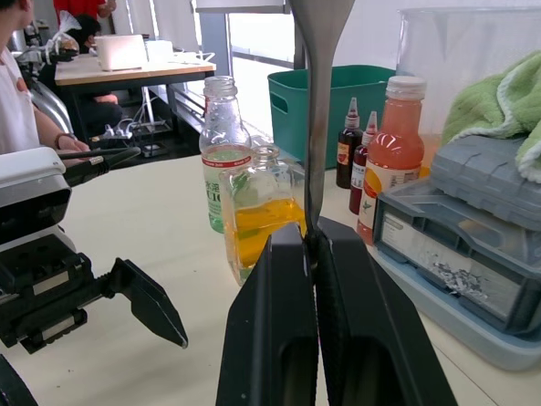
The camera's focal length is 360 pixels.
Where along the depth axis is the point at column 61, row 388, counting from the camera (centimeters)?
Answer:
The camera is 27.8 centimeters from the point at column 61, row 388.
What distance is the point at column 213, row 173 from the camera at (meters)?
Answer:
About 0.438 meters from the camera.
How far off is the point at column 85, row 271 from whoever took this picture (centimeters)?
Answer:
The point at column 85, row 271 sits about 21.1 centimeters away.
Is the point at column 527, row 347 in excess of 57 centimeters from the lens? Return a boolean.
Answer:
False
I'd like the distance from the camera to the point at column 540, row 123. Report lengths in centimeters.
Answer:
That's 28.1 centimeters.
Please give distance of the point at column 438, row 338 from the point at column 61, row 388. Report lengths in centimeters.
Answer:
About 32.1 centimeters apart.
